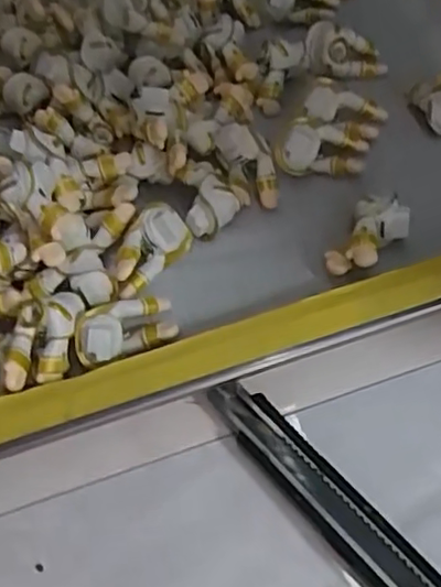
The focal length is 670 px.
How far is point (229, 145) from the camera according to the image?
237mm

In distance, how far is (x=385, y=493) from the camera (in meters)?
0.188

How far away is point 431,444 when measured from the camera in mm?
194

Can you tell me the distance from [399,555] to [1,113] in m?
0.217

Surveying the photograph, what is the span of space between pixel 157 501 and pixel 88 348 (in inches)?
1.95

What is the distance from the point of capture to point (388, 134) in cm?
25.0

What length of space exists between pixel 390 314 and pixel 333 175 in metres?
0.068

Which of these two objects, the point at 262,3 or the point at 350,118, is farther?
the point at 262,3

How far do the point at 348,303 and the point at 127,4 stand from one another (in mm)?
140

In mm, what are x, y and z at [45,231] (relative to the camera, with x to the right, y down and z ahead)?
(-54, -19, 210)

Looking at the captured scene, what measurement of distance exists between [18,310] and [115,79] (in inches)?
3.99

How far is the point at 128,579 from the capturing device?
7.28 inches

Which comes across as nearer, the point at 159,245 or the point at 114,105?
the point at 159,245

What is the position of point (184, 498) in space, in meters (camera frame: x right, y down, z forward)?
(-0.010, 0.060, 0.194)

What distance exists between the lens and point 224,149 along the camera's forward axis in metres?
0.238

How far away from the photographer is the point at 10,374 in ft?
0.638

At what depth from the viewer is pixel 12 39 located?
10.56 inches

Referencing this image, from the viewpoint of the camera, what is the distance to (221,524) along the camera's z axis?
0.190m

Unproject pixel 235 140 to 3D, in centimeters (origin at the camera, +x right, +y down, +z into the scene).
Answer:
(0.5, -5.4, 23.7)

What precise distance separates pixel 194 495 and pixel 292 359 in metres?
0.049

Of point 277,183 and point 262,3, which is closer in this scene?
point 277,183

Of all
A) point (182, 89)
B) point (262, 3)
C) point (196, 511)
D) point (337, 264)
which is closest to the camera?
point (196, 511)

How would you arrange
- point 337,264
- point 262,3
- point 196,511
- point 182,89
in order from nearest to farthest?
point 196,511 < point 337,264 < point 182,89 < point 262,3
